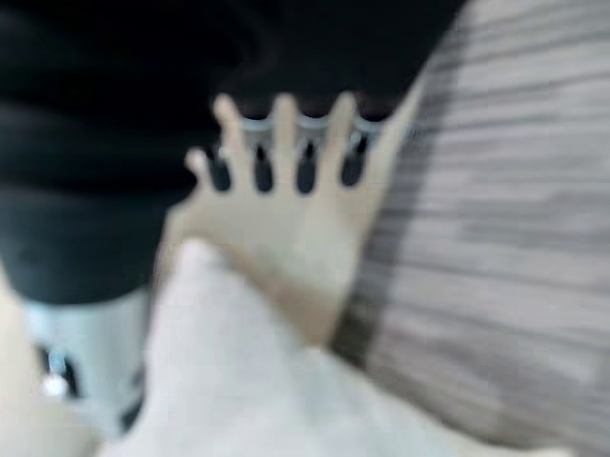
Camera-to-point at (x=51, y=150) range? 7.8 cm.
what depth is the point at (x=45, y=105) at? 7.0 cm.
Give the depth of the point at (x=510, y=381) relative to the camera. 35.2 cm.
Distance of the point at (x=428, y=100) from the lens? 65.3 cm.
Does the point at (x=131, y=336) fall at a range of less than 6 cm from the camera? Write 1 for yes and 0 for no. 0
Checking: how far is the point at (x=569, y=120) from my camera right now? 45.0 cm.
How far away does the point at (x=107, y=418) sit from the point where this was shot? 16.1 cm.
